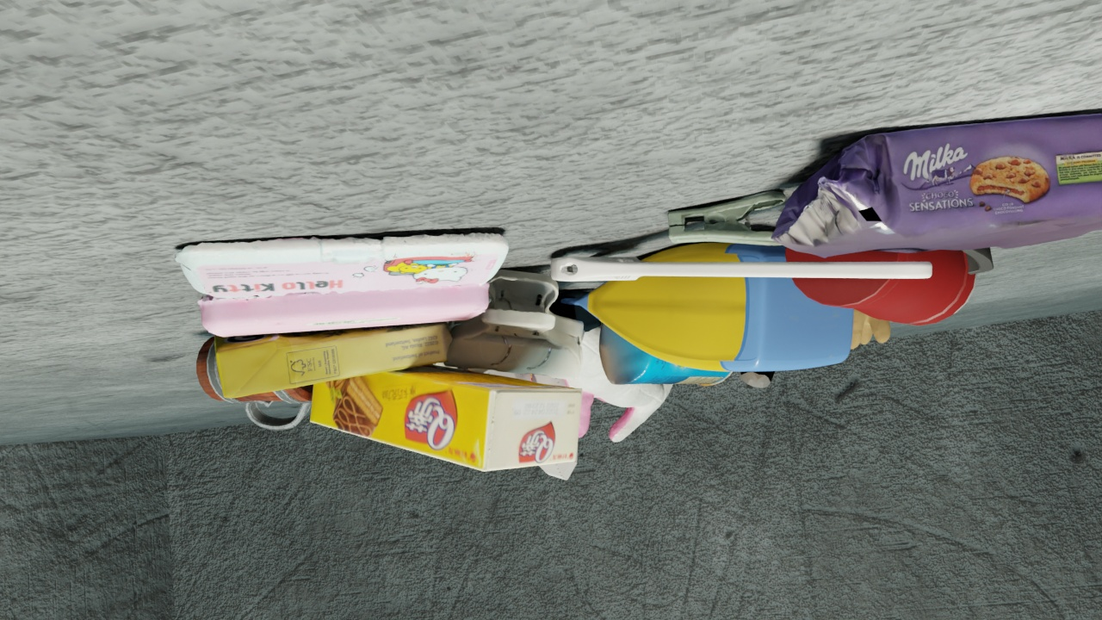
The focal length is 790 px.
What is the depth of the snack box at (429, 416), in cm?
67.6
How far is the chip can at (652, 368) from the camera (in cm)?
86.1
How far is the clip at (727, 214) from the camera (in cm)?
51.0
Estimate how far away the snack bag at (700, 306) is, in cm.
69.4
